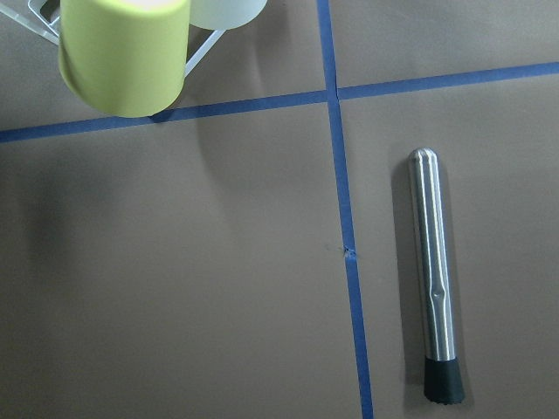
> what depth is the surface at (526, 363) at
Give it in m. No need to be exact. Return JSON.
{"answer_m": 0.35}
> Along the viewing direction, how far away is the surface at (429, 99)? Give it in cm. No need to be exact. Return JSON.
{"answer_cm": 34}
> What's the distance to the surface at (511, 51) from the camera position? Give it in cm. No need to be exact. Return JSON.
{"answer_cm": 33}
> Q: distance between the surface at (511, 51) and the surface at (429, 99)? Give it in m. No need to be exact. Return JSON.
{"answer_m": 0.08}
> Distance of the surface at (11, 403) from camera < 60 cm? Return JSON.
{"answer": true}
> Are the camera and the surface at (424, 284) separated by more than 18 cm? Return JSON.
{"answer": true}
